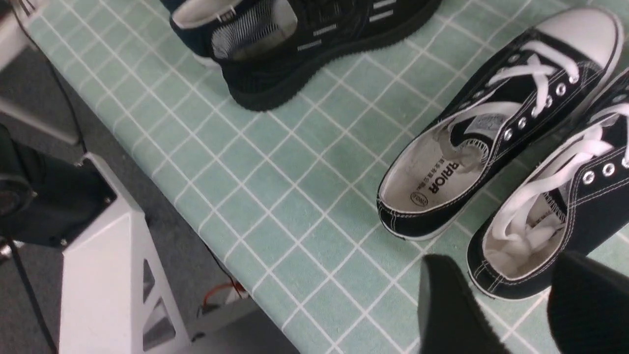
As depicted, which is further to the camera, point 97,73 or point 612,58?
point 97,73

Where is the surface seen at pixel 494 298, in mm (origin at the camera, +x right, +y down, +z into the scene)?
(141, 94, 370)

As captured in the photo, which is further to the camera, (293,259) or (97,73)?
(97,73)

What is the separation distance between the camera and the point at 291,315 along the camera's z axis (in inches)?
17.28

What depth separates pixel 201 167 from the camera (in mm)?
524

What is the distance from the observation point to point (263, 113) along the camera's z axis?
20.73 inches

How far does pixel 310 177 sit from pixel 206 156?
0.135 meters

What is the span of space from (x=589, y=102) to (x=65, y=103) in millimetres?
1837

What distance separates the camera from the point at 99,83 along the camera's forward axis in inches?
24.65

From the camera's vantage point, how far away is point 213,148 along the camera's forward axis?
20.83 inches

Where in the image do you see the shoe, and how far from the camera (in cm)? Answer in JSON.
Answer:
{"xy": [295, 59], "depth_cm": 47.5}

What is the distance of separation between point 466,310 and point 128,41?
66.6 centimetres

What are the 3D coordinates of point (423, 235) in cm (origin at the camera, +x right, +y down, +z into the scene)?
(8.9, 4.5, 39.9)

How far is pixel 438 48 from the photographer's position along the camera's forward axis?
490 mm

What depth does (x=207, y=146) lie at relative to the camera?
1.750ft

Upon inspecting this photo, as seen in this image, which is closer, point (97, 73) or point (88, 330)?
point (88, 330)

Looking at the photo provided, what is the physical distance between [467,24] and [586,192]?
0.780ft

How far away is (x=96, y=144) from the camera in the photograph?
162.7 centimetres
